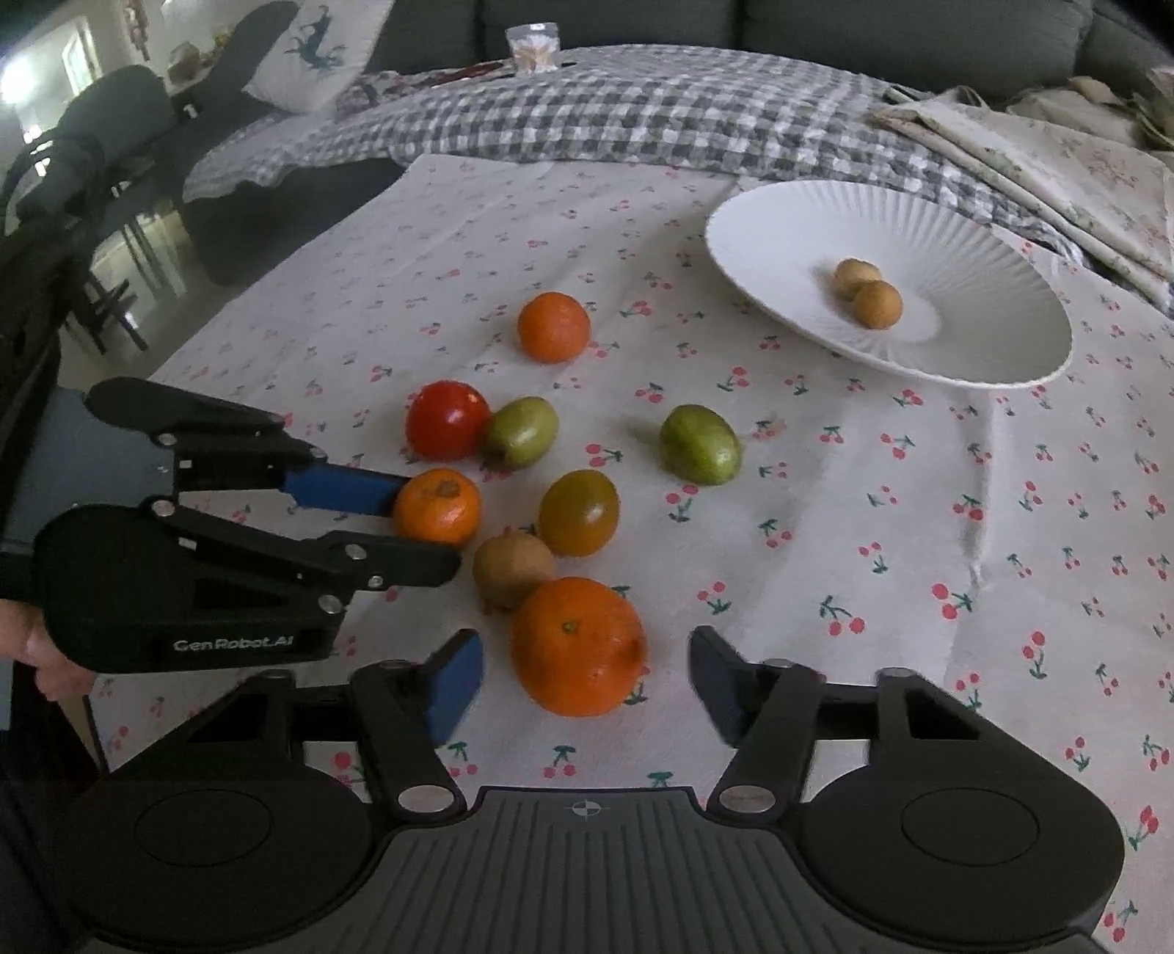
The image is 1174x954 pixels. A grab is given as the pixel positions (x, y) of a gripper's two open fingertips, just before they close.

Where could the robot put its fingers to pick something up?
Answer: [[839, 255], [904, 338]]

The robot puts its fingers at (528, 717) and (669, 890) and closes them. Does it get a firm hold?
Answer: No

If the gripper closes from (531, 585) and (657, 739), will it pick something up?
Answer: Yes

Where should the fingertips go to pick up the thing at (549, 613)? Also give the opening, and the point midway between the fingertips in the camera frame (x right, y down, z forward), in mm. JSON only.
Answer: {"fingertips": [[495, 699], [673, 622]], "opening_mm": 63, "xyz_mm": [-1, 50, 170]}

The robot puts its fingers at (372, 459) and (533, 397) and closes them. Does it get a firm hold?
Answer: Yes

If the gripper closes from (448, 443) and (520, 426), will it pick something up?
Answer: No

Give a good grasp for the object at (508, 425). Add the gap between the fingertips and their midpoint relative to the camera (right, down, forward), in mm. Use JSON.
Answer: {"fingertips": [[401, 450], [573, 418]], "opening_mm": 81, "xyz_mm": [-47, -32, 239]}

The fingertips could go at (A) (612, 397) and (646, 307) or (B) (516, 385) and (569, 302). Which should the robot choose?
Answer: B

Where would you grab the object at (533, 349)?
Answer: [[502, 346], [613, 334]]

